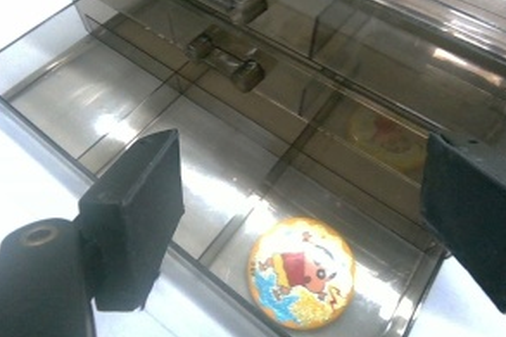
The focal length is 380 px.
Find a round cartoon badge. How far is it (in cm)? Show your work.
Position in the image: (301, 258)
Edges: (249, 273), (353, 273)
Apparent span = 353 - 249 = 104 px
True span ≈ 4.2 cm
Distance = focal length * true span / apparent span = 380 * 4.2 / 104 = 15.3 cm
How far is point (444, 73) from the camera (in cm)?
10.5
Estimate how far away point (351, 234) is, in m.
0.169
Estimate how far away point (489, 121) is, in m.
0.107
